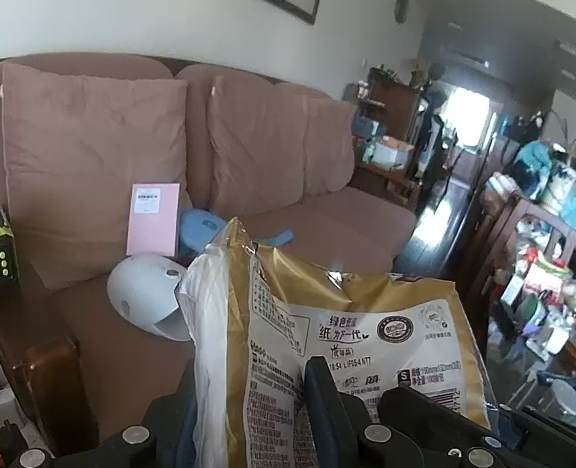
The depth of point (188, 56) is 118 centimetres.
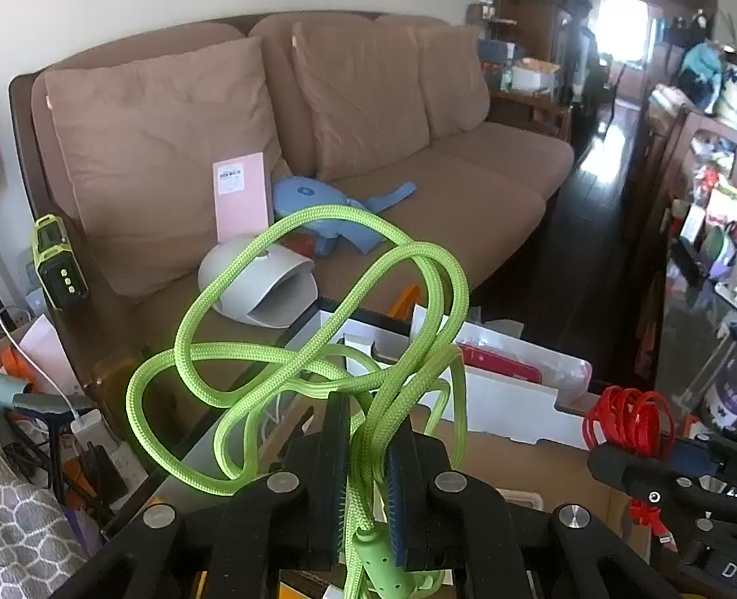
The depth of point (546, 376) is 30 centimetres.
